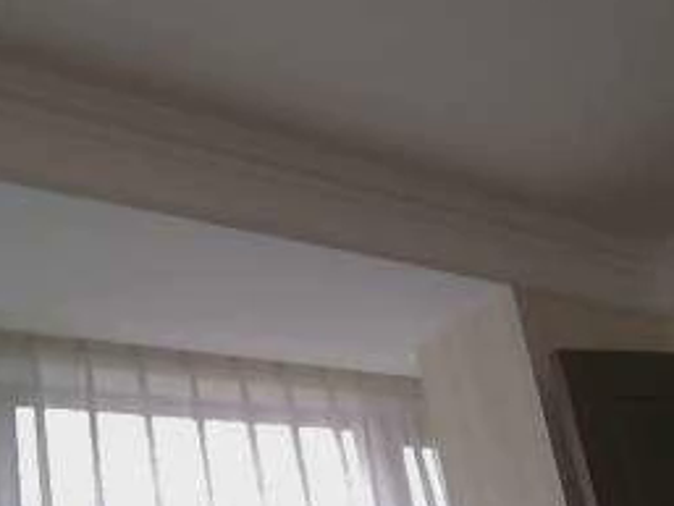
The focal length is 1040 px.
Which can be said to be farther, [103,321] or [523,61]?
[103,321]

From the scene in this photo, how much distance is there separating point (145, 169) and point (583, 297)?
135.7 cm

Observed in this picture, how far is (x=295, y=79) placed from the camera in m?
2.255

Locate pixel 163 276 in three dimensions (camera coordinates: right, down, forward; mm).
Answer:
(-402, 58, 2443)

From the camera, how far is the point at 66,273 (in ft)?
7.813

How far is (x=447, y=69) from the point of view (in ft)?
7.509

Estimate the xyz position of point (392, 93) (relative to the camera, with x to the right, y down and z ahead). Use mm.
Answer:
(123, -347, 2342)

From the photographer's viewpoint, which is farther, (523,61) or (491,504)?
(491,504)

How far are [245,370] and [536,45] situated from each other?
4.797 ft

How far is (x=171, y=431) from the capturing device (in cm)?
298.5

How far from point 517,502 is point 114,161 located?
1315mm

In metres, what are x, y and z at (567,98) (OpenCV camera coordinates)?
(0.538, -0.356, 2.461)

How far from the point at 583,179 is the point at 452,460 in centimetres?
84.4

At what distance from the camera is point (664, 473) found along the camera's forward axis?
99.75 inches

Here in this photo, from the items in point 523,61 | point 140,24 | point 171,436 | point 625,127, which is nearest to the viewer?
point 140,24

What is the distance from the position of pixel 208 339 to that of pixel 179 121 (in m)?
0.777

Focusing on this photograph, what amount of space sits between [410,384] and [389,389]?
0.341 ft

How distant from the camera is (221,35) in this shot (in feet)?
6.857

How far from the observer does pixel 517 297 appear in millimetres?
2748

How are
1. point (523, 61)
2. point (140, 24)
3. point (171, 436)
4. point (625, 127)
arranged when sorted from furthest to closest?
1. point (171, 436)
2. point (625, 127)
3. point (523, 61)
4. point (140, 24)

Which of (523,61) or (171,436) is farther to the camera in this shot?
(171,436)

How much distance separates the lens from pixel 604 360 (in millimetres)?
2624

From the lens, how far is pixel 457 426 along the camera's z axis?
111.80 inches
